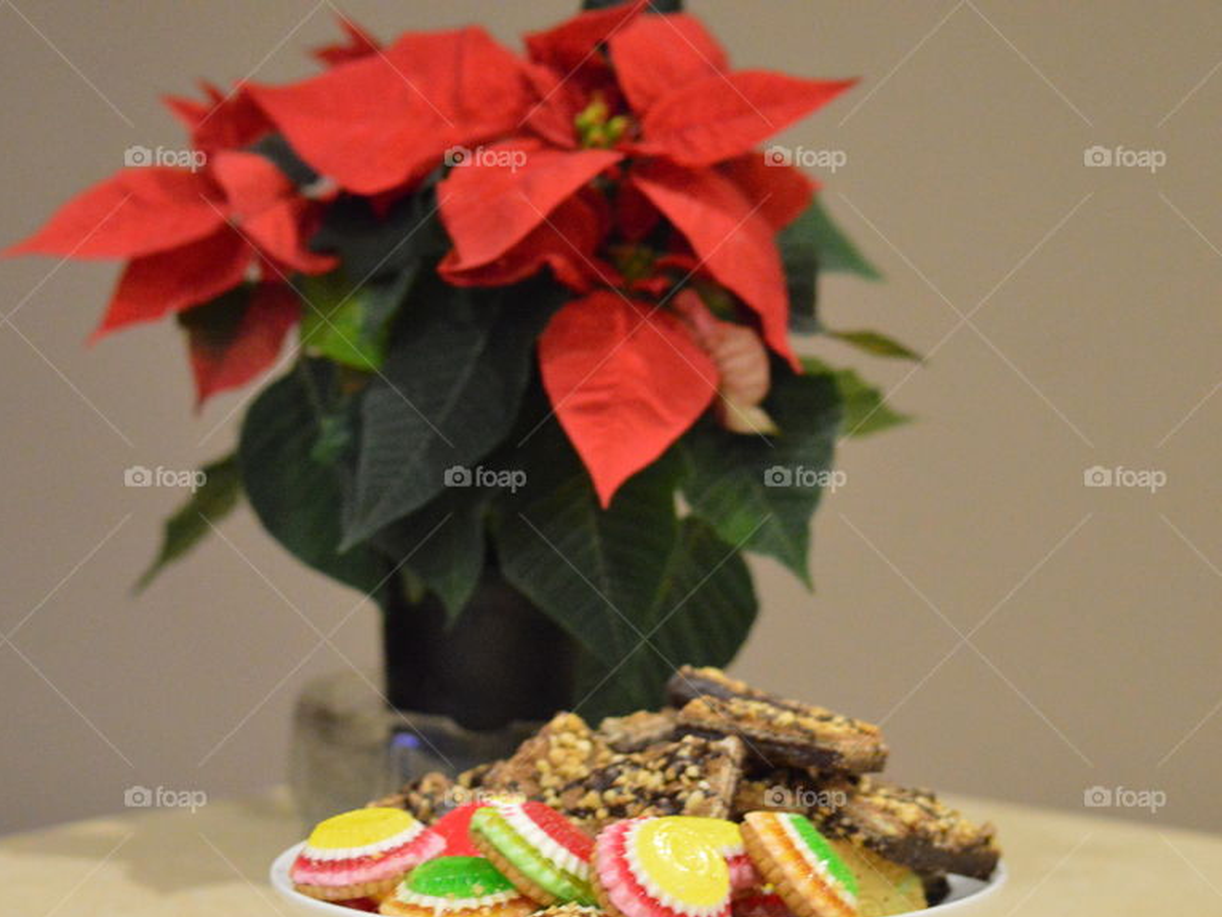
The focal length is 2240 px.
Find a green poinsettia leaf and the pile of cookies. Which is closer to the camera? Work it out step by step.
Green poinsettia leaf: pixel (443, 394), depth ≈ 90.5 cm
Pile of cookies: pixel (656, 826), depth ≈ 70.2 cm
Depths: 70.2 < 90.5
Closer: pile of cookies
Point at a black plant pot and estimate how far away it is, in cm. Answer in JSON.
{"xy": [477, 658], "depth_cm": 94.1}
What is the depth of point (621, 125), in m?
0.92
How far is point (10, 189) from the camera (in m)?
1.25
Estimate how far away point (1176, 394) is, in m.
1.23
